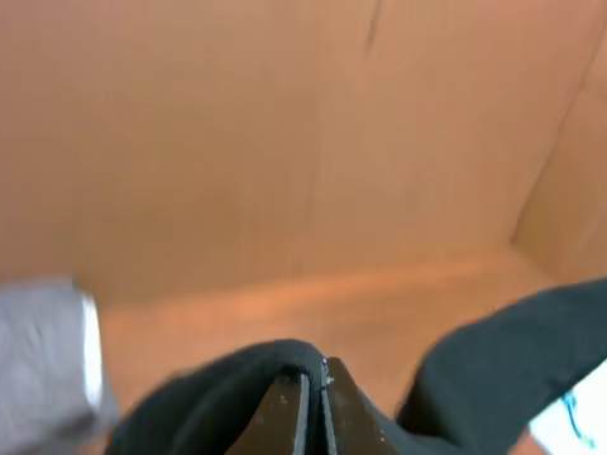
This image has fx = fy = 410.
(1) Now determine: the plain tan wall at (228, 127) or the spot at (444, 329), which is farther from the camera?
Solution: spot at (444, 329)
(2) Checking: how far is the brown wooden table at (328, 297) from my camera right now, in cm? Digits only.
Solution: 90.8
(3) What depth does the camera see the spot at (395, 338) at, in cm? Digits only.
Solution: 83.1
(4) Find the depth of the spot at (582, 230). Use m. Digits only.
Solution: 0.998
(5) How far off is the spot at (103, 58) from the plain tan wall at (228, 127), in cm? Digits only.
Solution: 20.0
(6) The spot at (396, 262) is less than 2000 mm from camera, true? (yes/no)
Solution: Yes.
